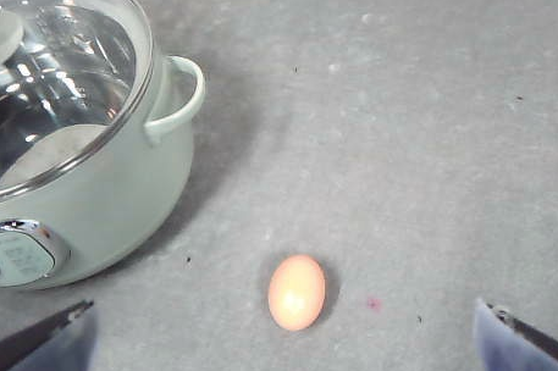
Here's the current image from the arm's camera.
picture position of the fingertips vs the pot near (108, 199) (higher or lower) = lower
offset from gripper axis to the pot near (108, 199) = left 13.5 cm, then down 6.2 cm
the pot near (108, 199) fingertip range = 29.2 cm
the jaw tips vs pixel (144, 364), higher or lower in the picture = higher
